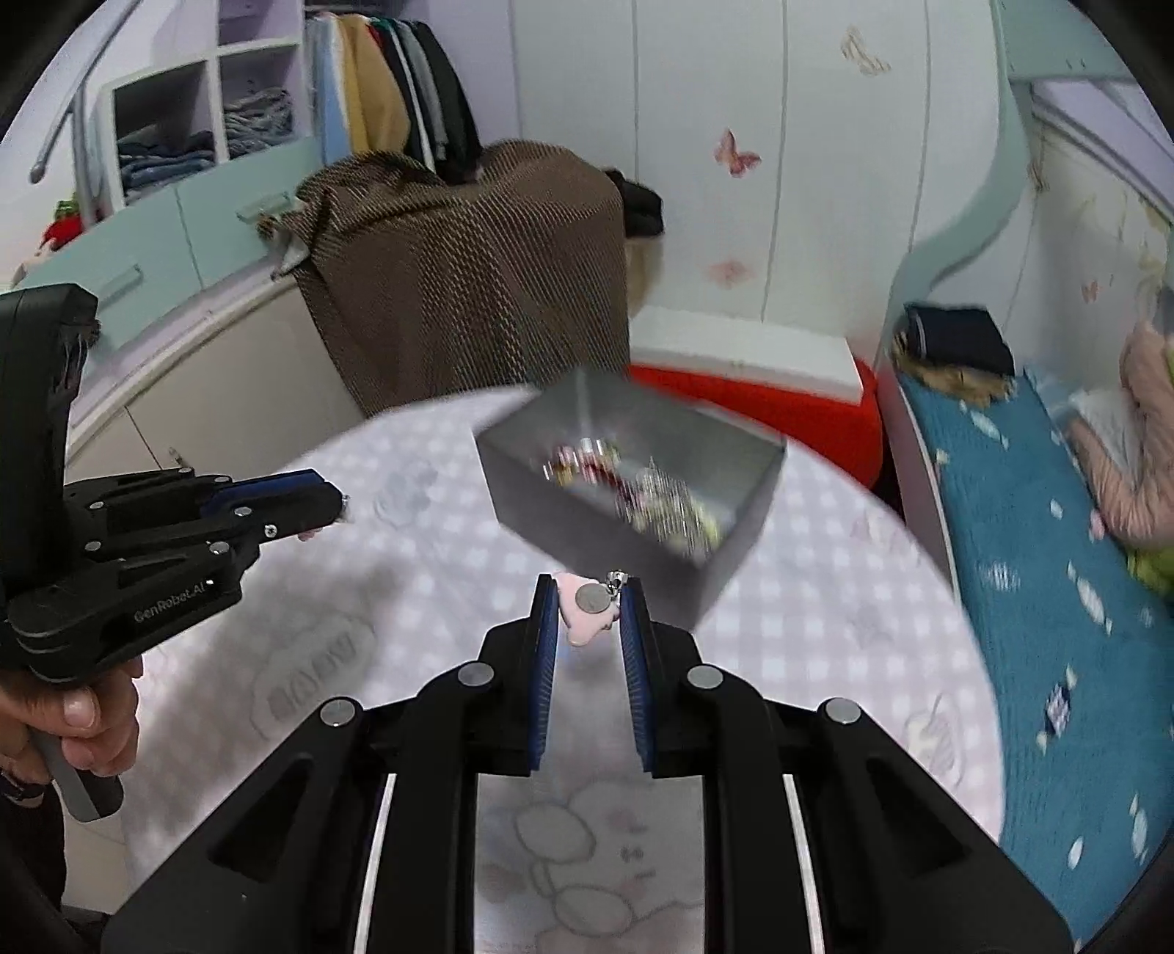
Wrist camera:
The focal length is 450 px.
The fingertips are 93 mm off the table.
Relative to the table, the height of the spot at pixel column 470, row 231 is 94 mm.
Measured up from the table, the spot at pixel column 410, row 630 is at 0 mm.
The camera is 208 mm above the table.
